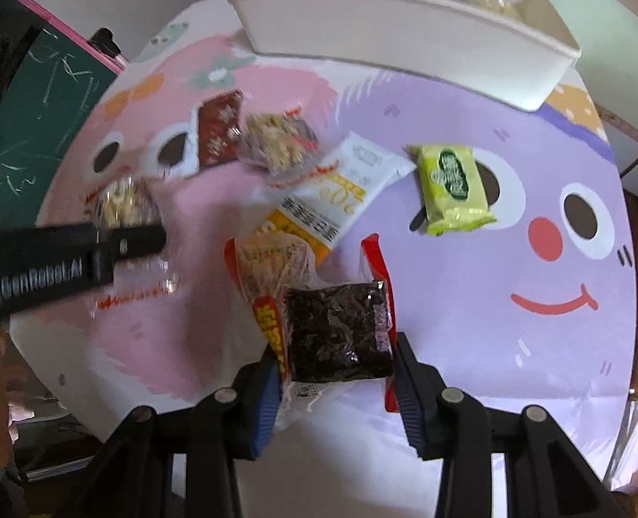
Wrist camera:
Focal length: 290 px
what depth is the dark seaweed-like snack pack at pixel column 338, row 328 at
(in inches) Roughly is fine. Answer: About 4 in.
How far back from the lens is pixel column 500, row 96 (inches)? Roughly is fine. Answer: Roughly 7 in.
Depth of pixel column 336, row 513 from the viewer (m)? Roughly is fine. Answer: Close to 0.13 m.
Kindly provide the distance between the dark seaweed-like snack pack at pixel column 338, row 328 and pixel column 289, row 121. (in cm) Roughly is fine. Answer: Looks like 14 cm.
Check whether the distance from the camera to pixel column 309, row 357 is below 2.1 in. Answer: no
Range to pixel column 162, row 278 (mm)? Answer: It's roughly 138 mm from the lens.
